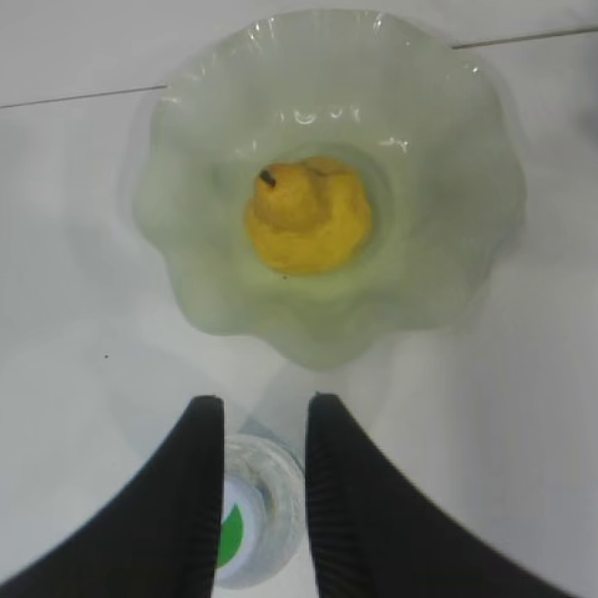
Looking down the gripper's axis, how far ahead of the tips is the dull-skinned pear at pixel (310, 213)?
21.3 cm
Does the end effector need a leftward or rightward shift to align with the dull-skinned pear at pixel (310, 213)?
right
